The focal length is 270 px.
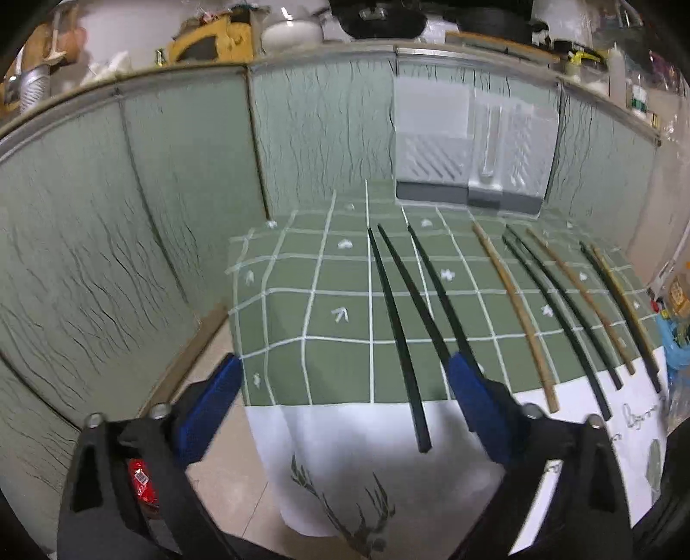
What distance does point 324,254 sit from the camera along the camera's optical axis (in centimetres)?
26.8

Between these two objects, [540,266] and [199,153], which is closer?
[540,266]

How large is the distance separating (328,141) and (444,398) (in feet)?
2.41

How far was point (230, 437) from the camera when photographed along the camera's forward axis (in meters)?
0.53

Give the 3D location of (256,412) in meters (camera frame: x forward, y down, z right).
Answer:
(0.216, 0.118, -0.081)

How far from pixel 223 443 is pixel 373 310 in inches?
22.44

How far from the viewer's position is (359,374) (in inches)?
6.51

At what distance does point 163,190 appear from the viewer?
47.3 centimetres

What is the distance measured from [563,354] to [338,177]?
73.8cm

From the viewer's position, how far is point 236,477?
1.477 ft

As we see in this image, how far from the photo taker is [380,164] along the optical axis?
2.280 ft

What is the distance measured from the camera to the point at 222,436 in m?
0.53

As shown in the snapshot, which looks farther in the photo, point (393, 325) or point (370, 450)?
point (393, 325)

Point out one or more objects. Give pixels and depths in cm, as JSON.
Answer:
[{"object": "utensil holder", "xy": [469, 146], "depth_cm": 28.3}]

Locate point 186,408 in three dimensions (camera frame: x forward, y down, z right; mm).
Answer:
(68, 40, -51)

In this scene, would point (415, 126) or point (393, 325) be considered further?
point (415, 126)

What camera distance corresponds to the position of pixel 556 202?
0.56 metres

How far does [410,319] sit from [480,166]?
252 mm
